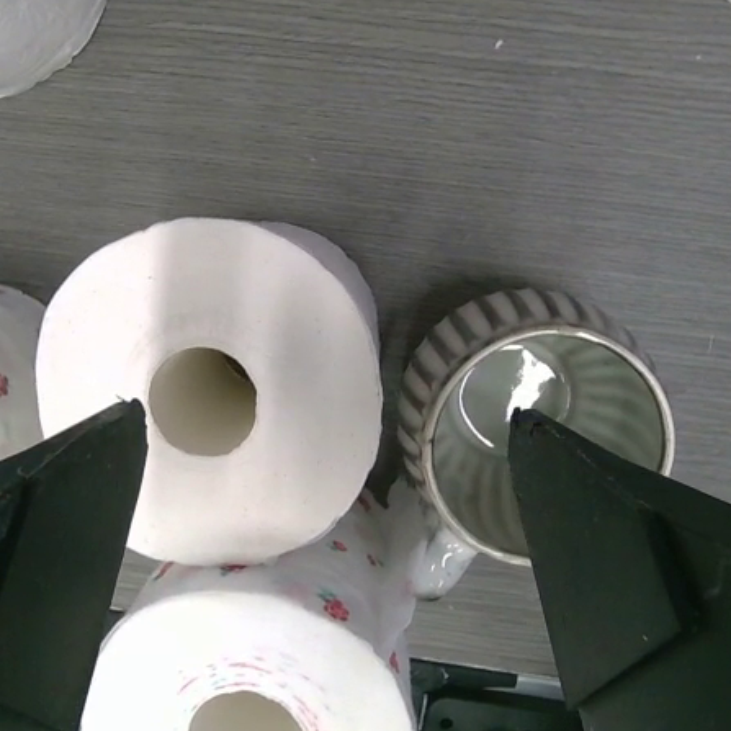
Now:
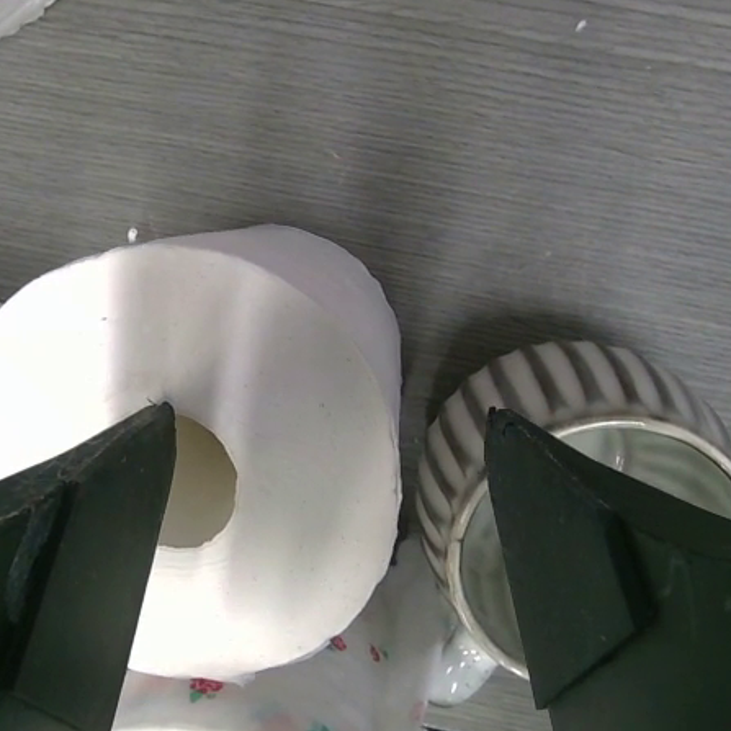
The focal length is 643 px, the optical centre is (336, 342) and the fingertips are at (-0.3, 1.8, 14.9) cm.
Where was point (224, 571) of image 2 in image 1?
[250, 469]
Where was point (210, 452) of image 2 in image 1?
[234, 377]
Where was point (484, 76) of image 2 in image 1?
[426, 88]
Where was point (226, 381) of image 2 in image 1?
[244, 318]
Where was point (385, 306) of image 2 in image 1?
[360, 276]
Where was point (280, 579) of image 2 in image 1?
[294, 471]
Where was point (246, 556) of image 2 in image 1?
[267, 455]
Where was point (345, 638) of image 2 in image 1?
[346, 543]
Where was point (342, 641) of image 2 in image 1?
[343, 546]
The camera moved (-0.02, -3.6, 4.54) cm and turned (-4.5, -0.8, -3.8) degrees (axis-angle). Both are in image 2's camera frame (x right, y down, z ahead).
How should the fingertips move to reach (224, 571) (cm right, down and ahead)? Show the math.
In image 1: (250, 469)
Lens distortion: small
With the camera's turn undone = (250, 469) rotated by (4.5, 0.8, 3.8) degrees = (254, 412)
Disparity in y = 412 - 571 = -159 px
Pixels from centre = 412 - 342 = 70 px
Depth = (focal length * move down - pixels from centre * move ahead) / disparity = (643 * (-3.6) - 70 * 4.54) / (-159) = (-2314.8 - 317.8) / (-159) = -2632.6 / (-159) = 16.6 cm
Right of the camera = (x - centre x) * depth / focal length = (224 - 336) * 16.6 / 643 = -2.9 cm
Down from the camera = (y - centre y) * depth / focal length = (571 - 342) * 16.6 / 643 = 5.9 cm
From the fingertips = (right, down, depth) - fingertips = (-2.9, 5.9, 16.6) - (-0.3, 1.8, 14.9) = (-2.6, 4.1, 1.7) cm
Would the fingertips close on that exact spot? no
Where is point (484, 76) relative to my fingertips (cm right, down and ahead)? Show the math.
In image 1: (426, 88)
Lens distortion: small
With the camera's turn undone = (426, 88) rotated by (4.5, 0.8, 3.8) degrees = (457, 34)
Disparity in y = 34 - 76 = -42 px
Pixels from centre = 34 - 342 = -308 px
Depth = (focal length * move down - pixels from centre * move ahead) / disparity = (643 * (-3.6) - (-308) * 4.54) / (-42) = (-2314.8 - (-1398.32)) / (-42) = -916.48 / (-42) = 21.8 cm
Right of the camera ≈ 5.1 cm
Down from the camera ≈ -9.1 cm
From the fingertips = (right, down, depth) - fingertips = (5.1, -9.1, 21.8) - (-0.3, 1.8, 14.9) = (5.4, -10.9, 6.9) cm
Would the fingertips close on that exact spot? no
